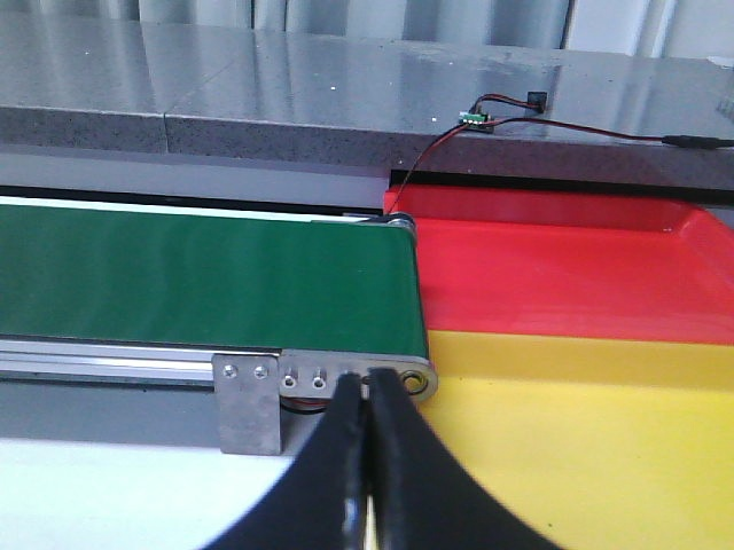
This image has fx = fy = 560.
left/right distance from the fingertips to the red tray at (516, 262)
Reply in plain English. My estimate is 13.5 cm right.
What advance is still needed to bring the fingertips level with the red tray? Reply in plain English. Close to 38.8 cm.
